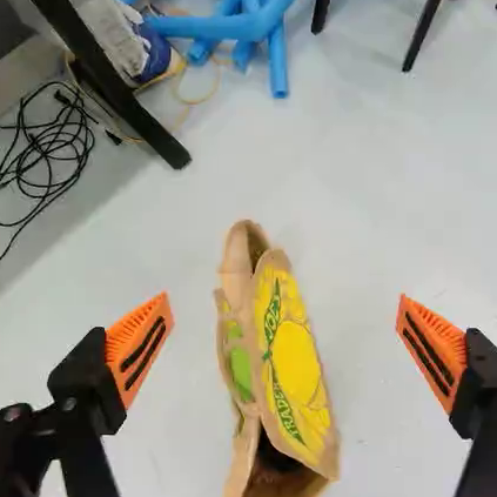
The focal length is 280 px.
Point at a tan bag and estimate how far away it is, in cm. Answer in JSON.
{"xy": [295, 418], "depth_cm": 49.8}
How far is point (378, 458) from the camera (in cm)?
65.8
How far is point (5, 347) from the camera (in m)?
0.73
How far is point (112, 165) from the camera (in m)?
0.87
